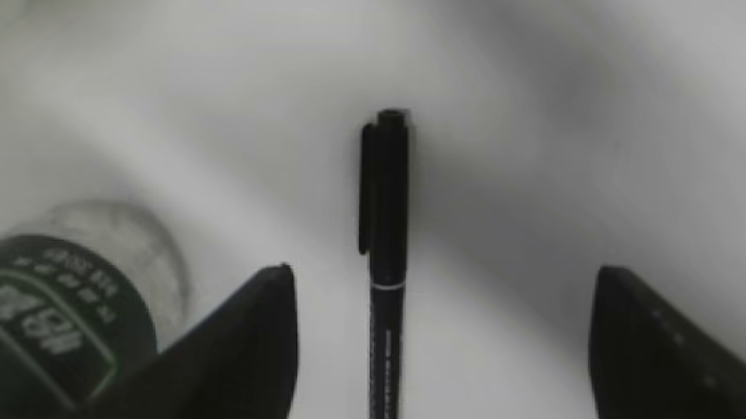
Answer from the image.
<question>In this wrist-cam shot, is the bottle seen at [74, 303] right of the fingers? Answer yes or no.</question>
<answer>no</answer>
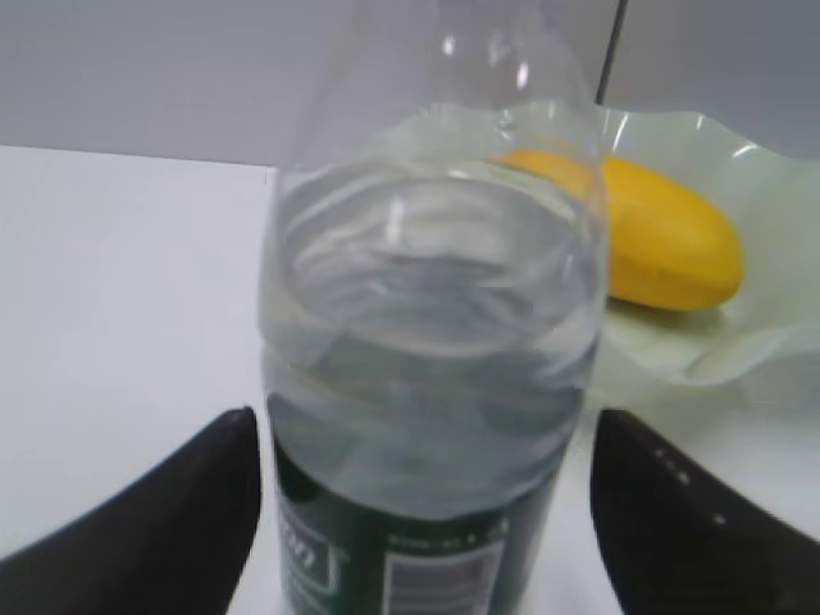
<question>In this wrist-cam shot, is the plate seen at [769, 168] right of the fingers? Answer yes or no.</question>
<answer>yes</answer>
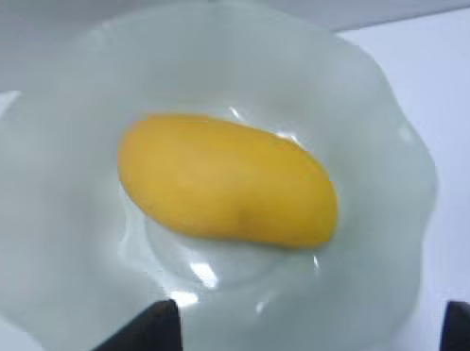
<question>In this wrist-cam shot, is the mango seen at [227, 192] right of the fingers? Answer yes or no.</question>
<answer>no</answer>
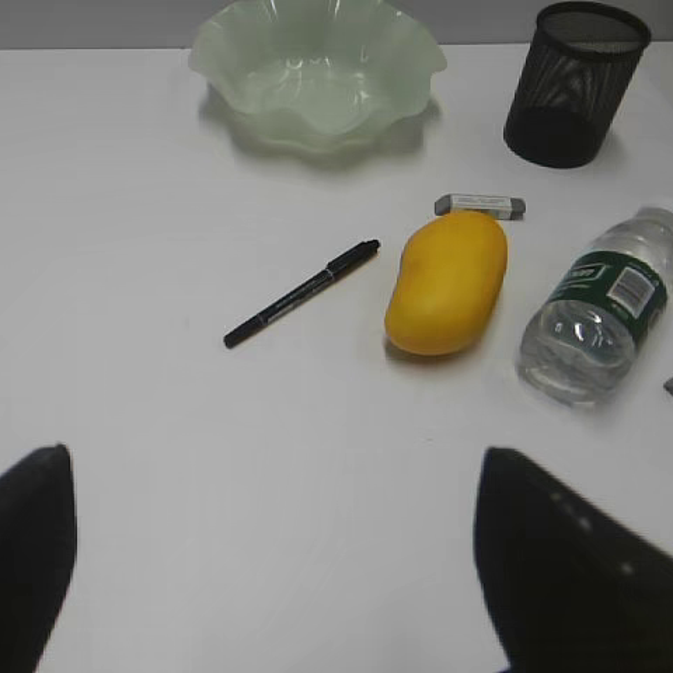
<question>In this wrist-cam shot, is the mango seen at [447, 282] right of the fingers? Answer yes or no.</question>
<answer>yes</answer>
